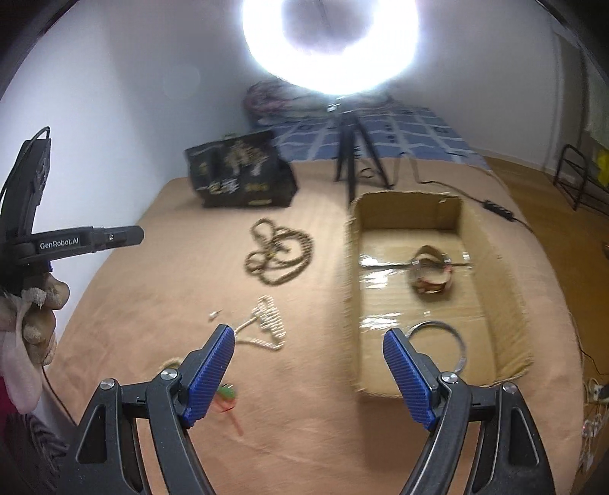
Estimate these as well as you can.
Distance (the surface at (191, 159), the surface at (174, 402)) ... 50.1 cm.
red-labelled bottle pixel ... Can't see any red-labelled bottle.
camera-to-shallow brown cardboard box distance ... 20.1 cm.
